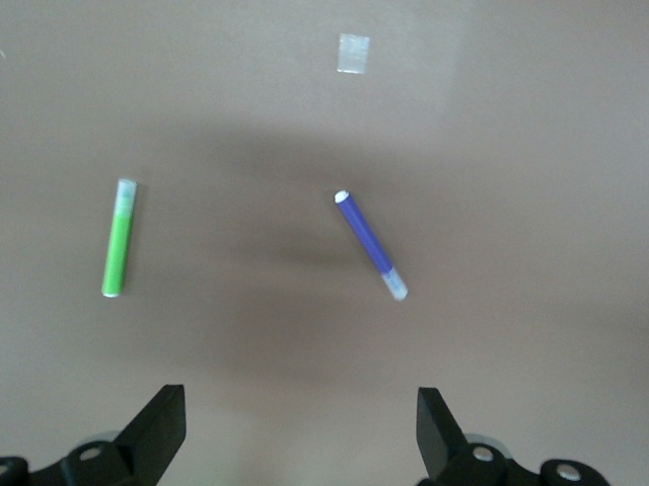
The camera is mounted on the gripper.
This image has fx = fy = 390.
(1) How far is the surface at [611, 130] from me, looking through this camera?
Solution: 36.0 cm
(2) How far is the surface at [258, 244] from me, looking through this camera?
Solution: 40.5 cm
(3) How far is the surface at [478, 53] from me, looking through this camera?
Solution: 33.7 cm
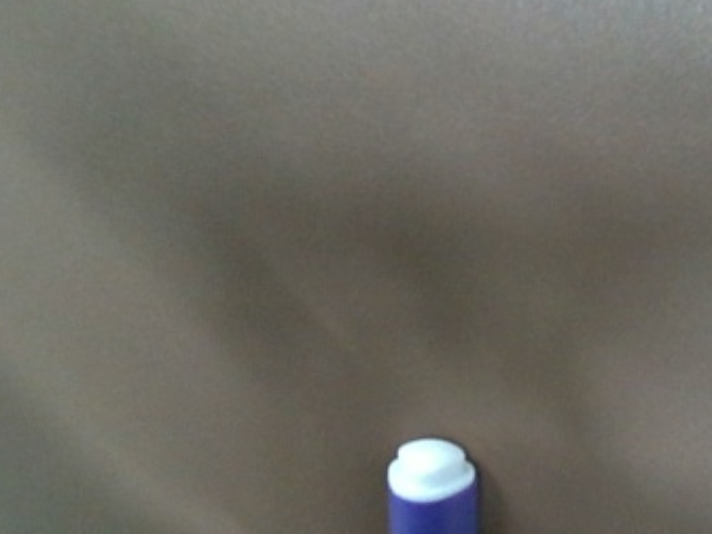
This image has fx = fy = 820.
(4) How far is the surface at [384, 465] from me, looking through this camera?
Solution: 14.5 cm
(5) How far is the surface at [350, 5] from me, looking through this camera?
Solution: 12.8 cm
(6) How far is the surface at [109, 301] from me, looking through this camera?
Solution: 15.3 cm
